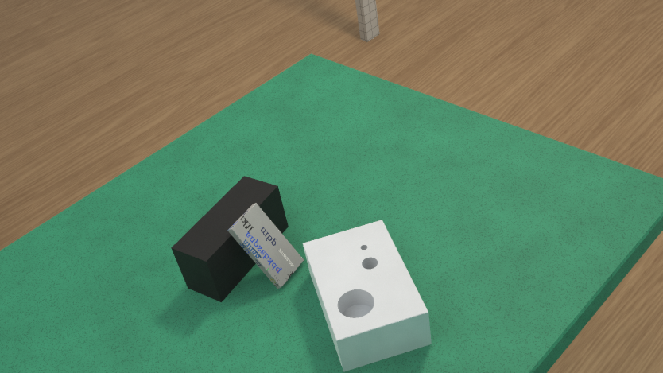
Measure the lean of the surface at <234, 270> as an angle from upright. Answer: 0°
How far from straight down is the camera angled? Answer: 51°
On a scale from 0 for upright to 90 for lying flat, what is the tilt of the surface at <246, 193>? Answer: 90°
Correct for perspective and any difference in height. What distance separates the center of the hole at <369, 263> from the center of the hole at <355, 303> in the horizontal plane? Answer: 49 mm
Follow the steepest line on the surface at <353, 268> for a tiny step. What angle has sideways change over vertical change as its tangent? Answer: 90°
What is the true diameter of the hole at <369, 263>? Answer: 15 mm
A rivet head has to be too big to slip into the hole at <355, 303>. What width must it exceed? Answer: 33 mm
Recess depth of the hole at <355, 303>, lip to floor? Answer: 21 mm
